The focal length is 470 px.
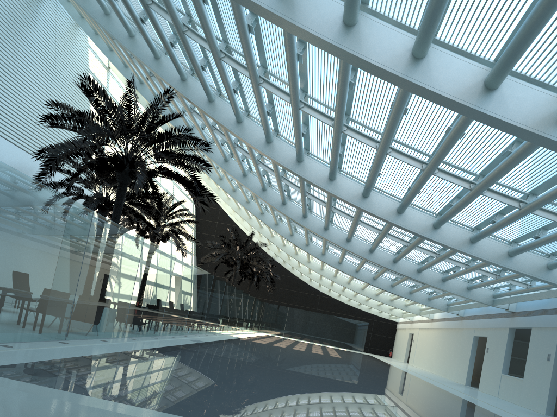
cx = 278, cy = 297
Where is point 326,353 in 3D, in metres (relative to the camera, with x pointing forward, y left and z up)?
(27.17, -2.73, -3.25)

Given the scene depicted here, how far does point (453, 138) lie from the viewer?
7.23m

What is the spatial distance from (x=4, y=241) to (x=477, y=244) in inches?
398

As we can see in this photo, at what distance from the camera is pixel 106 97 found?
39.6ft

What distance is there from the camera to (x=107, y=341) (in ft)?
35.0

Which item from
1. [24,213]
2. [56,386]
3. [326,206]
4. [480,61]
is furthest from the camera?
[326,206]

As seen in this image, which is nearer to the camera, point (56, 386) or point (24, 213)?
point (56, 386)

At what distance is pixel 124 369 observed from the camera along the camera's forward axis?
7.57m

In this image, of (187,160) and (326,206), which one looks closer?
(187,160)

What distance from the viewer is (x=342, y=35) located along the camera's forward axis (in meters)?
5.93

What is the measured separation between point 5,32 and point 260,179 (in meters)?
10.5

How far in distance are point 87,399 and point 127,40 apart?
11268 millimetres

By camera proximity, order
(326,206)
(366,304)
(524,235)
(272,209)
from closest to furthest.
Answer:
1. (524,235)
2. (326,206)
3. (272,209)
4. (366,304)

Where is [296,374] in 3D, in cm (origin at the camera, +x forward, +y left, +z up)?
(1208, -46, -198)

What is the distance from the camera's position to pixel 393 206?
1189 centimetres

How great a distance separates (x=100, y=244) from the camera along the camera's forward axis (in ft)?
33.0

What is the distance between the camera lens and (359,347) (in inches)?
1610

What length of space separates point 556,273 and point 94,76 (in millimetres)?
22978

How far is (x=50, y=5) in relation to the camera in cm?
2006

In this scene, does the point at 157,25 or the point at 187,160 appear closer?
the point at 157,25

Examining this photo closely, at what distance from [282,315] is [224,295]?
18.1 m

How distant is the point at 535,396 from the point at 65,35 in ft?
78.3

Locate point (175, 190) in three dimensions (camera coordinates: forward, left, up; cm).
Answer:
(3780, 822, 844)
